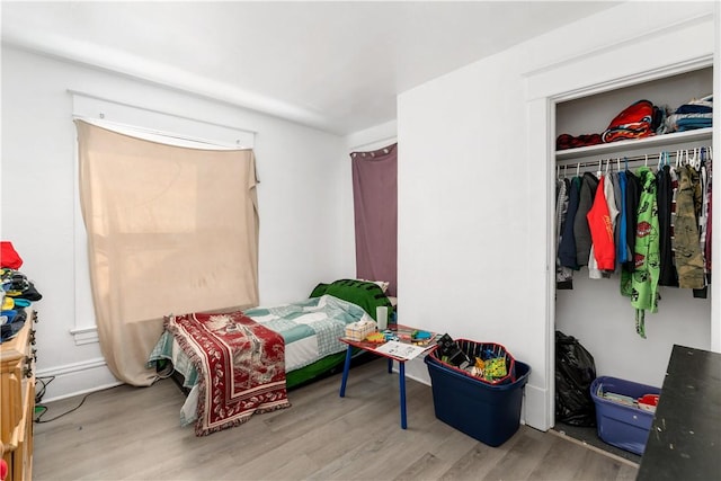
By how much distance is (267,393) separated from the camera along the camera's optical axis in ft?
7.78

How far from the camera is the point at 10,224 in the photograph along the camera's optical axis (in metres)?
2.26

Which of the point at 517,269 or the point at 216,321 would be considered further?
the point at 216,321

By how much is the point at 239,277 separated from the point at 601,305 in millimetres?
3025

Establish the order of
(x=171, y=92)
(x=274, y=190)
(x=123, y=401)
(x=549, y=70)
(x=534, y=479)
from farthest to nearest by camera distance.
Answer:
(x=274, y=190)
(x=171, y=92)
(x=123, y=401)
(x=549, y=70)
(x=534, y=479)

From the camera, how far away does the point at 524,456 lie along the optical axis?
73.0 inches

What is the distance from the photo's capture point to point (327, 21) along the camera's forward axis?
195 centimetres

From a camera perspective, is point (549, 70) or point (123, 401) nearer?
point (549, 70)

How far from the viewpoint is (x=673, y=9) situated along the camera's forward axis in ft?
5.37

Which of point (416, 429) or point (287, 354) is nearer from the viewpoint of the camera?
point (416, 429)

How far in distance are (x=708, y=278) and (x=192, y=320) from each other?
347 centimetres

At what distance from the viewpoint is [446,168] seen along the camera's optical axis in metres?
2.60

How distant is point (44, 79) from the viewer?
93.2 inches

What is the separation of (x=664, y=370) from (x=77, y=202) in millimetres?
4199

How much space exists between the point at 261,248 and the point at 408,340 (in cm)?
188

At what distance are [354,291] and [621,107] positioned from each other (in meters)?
2.52

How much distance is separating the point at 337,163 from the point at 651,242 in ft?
10.4

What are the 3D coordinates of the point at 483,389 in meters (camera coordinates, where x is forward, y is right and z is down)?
(1.92, 0.72, 0.86)

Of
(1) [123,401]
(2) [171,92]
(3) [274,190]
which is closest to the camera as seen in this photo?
(1) [123,401]

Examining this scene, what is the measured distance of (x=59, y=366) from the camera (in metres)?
2.44

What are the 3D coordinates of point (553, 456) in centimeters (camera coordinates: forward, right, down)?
(185, 108, 121)

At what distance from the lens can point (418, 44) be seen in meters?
2.19

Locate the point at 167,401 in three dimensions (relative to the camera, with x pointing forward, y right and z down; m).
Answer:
(2.46, -1.44, 1.20)
